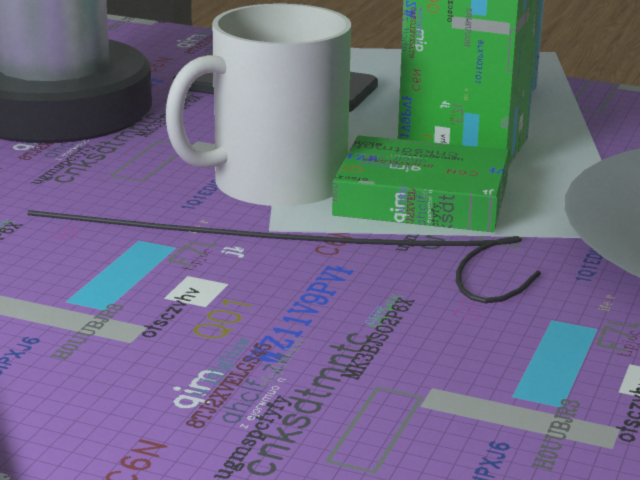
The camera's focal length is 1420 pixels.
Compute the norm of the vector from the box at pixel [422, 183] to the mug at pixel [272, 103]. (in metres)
0.099

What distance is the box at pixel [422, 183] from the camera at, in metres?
0.824

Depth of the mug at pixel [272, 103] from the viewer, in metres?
0.820

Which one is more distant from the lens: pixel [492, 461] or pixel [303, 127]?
pixel [303, 127]

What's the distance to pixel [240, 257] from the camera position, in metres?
0.787

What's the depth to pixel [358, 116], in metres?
0.987

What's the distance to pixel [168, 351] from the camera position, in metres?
0.692

